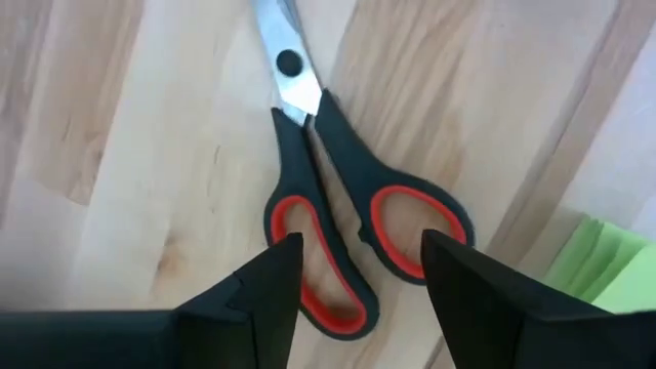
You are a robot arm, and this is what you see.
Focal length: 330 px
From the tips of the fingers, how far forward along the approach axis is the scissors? 4 cm
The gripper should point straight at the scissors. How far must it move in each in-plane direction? 1 cm to the right, 1 cm up
